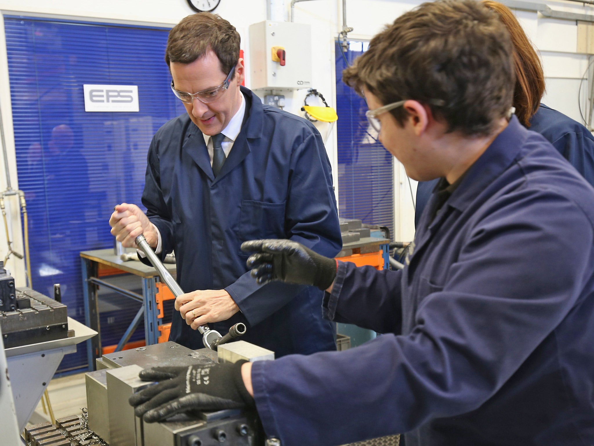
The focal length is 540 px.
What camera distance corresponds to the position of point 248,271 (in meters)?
1.43

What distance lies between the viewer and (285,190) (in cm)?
144

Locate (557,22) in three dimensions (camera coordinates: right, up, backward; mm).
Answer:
(2378, 1827, -4949)

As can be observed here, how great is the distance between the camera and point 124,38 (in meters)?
3.13

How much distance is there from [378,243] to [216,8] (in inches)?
68.7

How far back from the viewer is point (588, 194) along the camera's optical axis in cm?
69

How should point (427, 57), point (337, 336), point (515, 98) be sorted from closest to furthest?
1. point (427, 57)
2. point (515, 98)
3. point (337, 336)

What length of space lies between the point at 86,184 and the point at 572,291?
9.49ft

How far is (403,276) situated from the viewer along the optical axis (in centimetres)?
92

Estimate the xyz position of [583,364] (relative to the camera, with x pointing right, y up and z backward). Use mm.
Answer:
(381, -188, -722)

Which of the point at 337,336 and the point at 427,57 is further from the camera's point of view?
the point at 337,336

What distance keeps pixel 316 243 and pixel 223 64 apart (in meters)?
0.51

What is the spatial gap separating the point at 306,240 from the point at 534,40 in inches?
171

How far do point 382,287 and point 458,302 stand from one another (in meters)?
0.37

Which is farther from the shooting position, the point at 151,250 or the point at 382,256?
the point at 382,256

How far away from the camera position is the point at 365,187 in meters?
4.13

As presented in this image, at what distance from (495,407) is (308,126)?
3.10 ft

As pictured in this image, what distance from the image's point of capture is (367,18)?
12.9 feet

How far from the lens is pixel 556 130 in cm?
125

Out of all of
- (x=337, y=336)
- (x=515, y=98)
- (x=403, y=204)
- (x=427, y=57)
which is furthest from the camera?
(x=403, y=204)

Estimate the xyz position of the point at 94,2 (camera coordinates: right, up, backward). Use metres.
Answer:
(-1.11, 1.21, -2.97)

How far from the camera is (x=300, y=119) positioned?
60.1 inches

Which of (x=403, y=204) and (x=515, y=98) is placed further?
(x=403, y=204)
